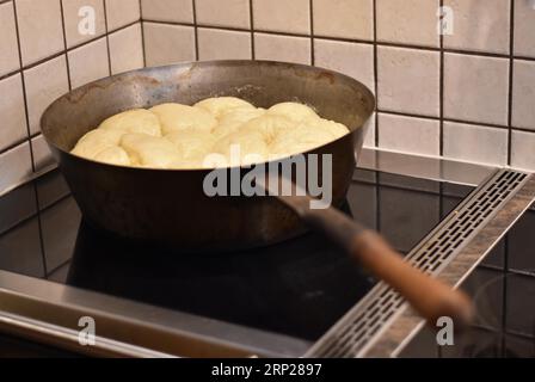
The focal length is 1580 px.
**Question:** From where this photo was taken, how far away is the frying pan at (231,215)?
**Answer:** 121 cm or so.

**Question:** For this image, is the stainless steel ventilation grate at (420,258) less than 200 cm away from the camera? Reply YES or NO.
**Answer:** YES

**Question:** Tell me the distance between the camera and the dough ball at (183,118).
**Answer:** It's roughly 135 cm from the lens.

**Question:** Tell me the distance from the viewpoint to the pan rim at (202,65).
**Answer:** The camera is 141 cm from the pan rim at (202,65).

